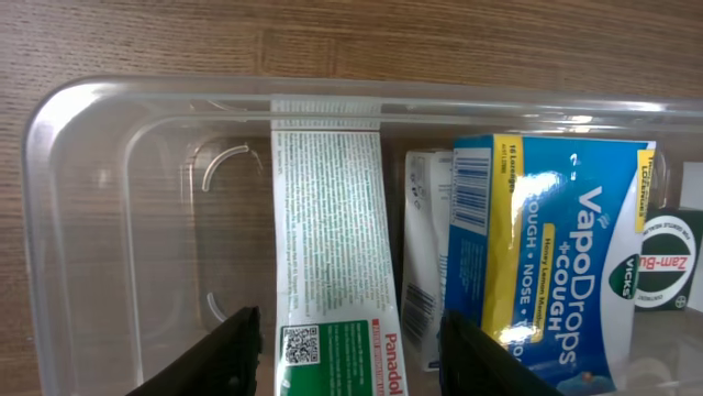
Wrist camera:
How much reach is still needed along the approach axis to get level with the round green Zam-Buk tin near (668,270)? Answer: 9.8 cm
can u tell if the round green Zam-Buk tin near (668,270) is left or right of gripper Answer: Right
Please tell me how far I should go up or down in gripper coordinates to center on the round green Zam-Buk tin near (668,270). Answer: Down by 5.7 cm
